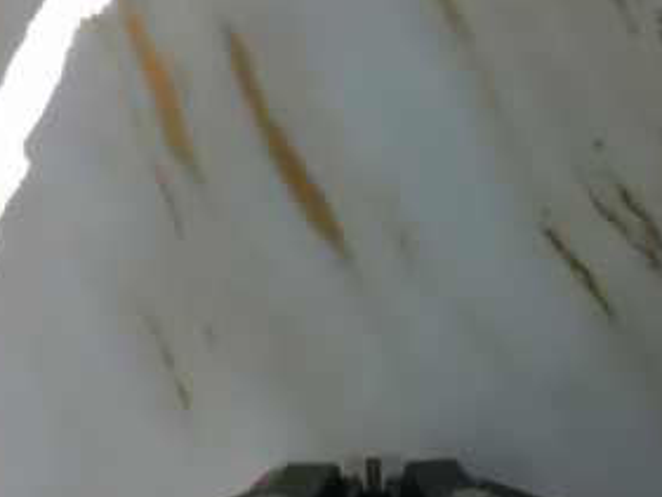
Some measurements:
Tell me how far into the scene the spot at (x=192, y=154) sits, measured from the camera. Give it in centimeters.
Around 29.8 centimeters.
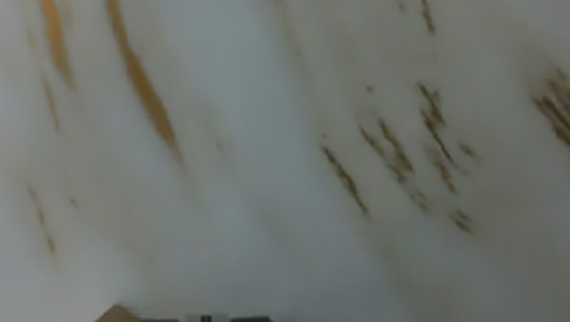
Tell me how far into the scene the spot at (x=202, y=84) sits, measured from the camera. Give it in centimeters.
Around 29.3 centimeters.
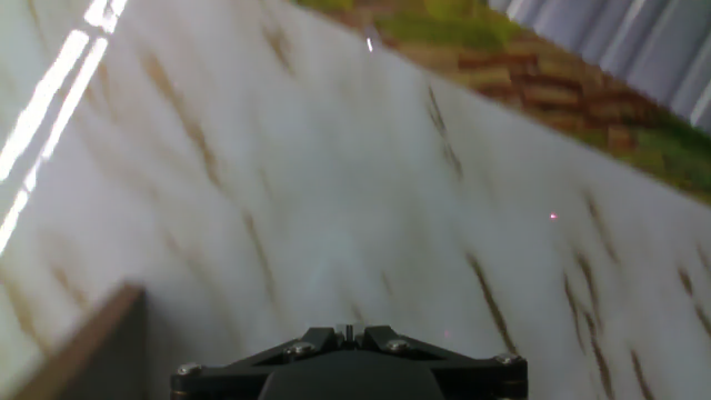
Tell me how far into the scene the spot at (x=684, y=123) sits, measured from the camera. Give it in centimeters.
Around 37.1 centimeters.
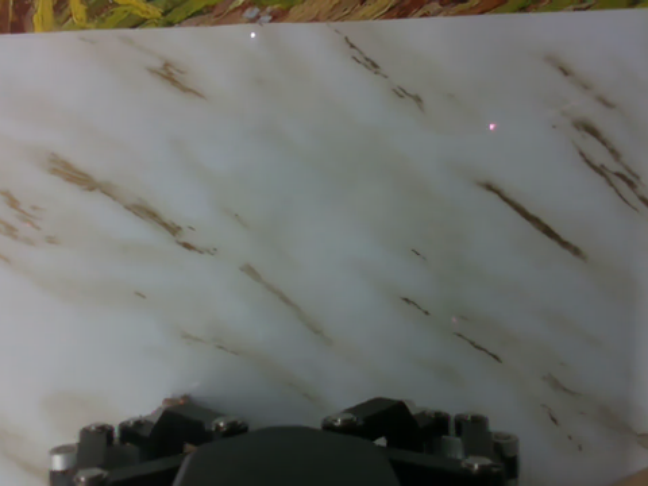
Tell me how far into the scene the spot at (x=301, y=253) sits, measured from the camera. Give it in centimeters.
Around 42.5 centimeters.
